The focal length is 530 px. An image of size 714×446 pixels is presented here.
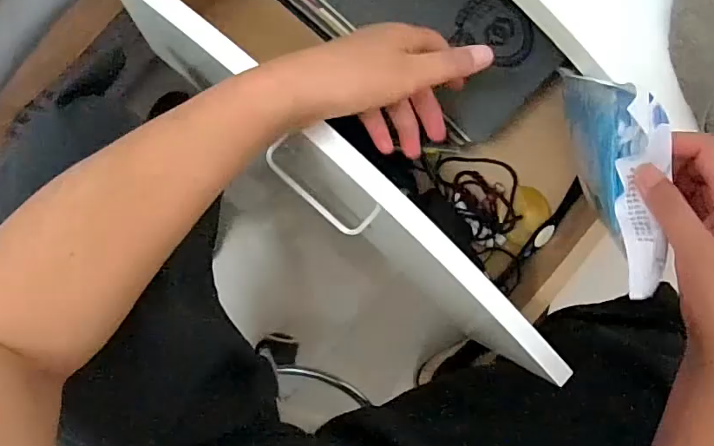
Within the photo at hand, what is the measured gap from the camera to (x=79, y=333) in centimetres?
24.4

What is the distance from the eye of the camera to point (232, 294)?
0.75 metres

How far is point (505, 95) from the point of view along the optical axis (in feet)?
1.39

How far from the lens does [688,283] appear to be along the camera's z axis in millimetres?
244

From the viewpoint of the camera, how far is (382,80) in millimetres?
285

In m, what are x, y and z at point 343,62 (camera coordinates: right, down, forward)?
(-0.008, -0.088, 0.279)

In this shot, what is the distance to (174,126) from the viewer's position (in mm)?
255

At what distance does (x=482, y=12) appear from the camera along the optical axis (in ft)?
1.37

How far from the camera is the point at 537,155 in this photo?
0.49 metres

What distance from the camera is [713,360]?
243mm
